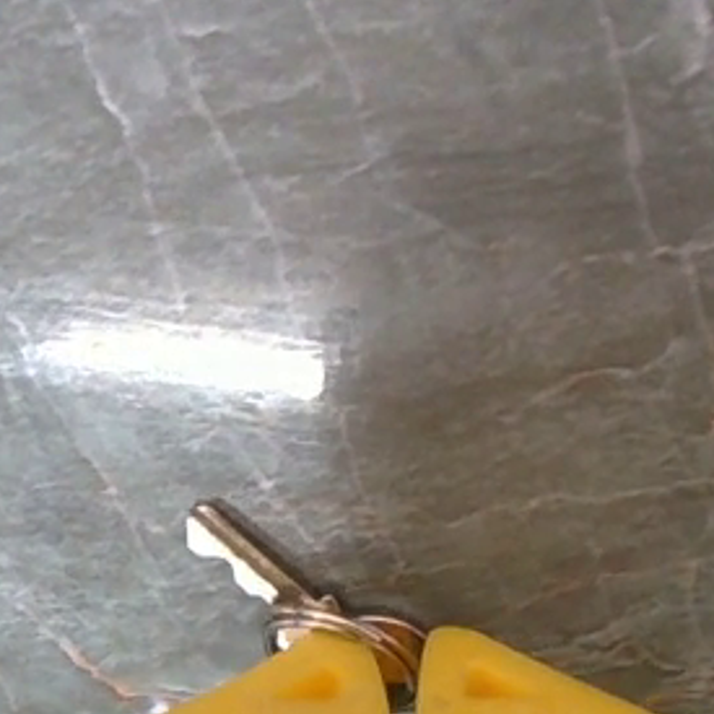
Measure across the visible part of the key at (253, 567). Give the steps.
True size: about 1.2 cm
Edge pixels: (192, 508), (287, 600)
Size in pixels = sqrt((287 - 192)^2 + (600 - 508)^2) = 132 px
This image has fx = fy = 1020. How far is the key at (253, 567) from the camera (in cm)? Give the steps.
Depth = focal length * true size / size in pixels = 1020 * 1.2 / 132 = 9.3 cm
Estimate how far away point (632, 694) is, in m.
0.09
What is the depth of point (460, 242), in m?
0.08
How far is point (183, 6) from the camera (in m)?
0.08
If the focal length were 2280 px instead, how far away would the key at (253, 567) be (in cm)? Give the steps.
Depth = focal length * true size / size in pixels = 2280 * 1.2 / 132 = 20.7 cm
